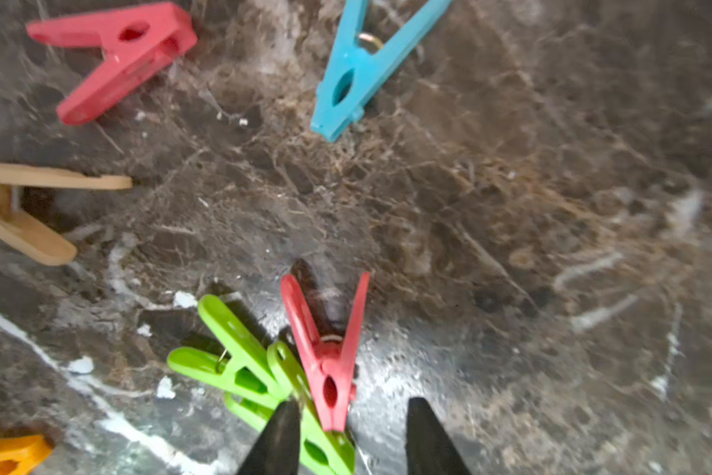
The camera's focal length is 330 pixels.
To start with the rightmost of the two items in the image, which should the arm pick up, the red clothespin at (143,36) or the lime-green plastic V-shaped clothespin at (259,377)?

the lime-green plastic V-shaped clothespin

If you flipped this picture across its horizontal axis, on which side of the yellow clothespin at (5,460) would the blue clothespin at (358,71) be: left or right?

right

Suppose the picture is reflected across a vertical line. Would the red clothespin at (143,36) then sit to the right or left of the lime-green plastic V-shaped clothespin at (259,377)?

right

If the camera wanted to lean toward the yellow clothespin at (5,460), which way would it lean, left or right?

left

